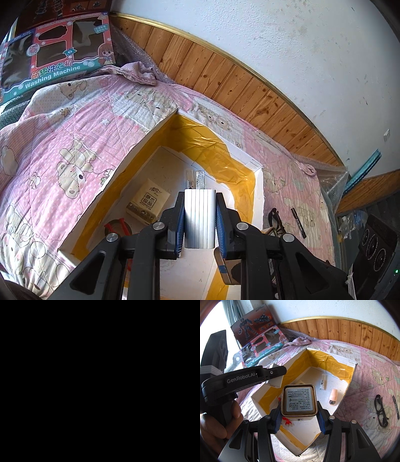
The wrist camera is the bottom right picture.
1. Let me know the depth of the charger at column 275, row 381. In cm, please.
14
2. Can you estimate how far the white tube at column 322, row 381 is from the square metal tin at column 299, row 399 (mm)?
242
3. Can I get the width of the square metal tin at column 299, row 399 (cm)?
5
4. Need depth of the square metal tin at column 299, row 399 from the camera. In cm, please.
10
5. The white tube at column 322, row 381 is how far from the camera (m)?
0.32
